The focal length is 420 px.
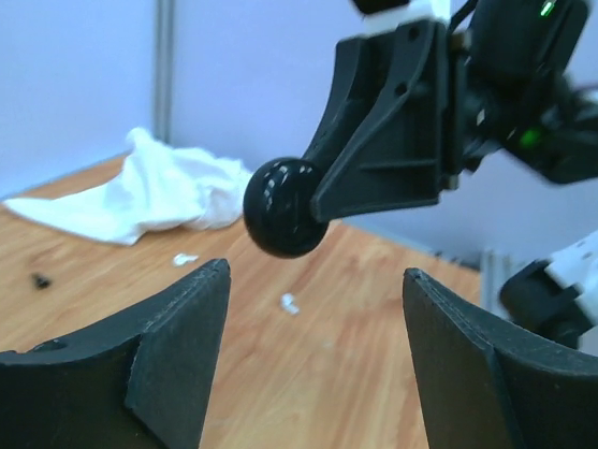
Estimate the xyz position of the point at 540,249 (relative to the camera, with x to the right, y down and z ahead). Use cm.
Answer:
(44.1, 4.6, 74.5)

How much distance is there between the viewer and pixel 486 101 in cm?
27.3

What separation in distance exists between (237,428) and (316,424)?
0.08 meters

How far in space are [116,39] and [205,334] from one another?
79.2 cm

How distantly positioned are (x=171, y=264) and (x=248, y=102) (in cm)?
40.9

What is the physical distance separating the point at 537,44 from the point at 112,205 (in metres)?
0.59

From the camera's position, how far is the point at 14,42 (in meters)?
0.60

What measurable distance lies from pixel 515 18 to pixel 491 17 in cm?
1.5

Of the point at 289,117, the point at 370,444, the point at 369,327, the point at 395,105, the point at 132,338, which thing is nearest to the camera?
the point at 132,338

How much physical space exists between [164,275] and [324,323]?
0.22 m

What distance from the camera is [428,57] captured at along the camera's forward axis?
221 mm

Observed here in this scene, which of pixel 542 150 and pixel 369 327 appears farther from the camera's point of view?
pixel 369 327

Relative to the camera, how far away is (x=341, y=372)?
47.7 centimetres

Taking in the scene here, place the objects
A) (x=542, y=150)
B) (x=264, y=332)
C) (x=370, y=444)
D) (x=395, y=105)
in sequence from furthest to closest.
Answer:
(x=264, y=332), (x=370, y=444), (x=542, y=150), (x=395, y=105)

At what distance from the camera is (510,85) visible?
0.28m

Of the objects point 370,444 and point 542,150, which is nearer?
point 542,150

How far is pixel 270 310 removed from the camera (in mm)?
540

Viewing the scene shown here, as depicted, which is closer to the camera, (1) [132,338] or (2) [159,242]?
(1) [132,338]

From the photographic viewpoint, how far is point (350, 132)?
24.2 centimetres

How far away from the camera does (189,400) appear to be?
0.356 ft

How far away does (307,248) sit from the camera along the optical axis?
203 mm

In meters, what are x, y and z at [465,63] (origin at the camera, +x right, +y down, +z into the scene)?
(0.095, -0.091, 0.233)

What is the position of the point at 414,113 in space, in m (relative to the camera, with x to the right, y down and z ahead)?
(0.064, -0.061, 0.228)
